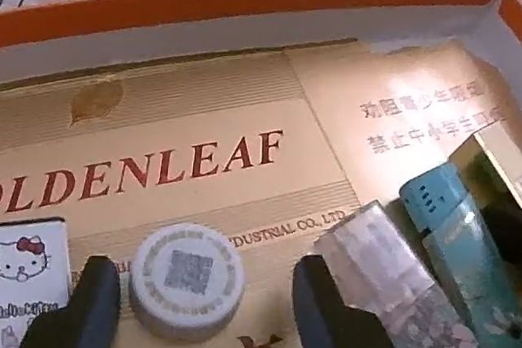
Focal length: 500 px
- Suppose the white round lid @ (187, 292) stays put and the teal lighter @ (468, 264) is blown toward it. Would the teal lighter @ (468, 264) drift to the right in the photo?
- no
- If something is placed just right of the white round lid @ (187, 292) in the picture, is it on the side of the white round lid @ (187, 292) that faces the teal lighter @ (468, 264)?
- yes
